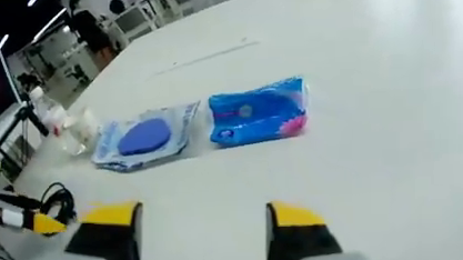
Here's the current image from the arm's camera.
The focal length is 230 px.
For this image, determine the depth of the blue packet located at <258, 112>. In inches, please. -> 12.1 in.
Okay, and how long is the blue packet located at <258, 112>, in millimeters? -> 128 mm.
